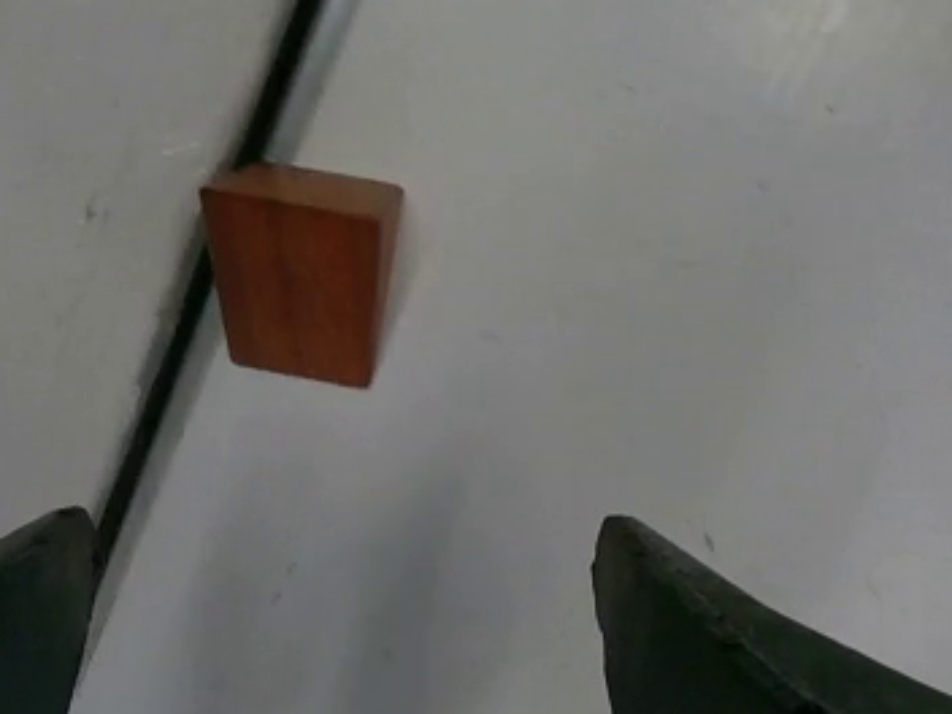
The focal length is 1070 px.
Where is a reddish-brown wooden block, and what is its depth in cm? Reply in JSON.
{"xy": [298, 236], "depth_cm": 17.4}
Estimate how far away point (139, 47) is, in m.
0.197
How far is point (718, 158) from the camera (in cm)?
19.6
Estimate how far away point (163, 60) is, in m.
0.197
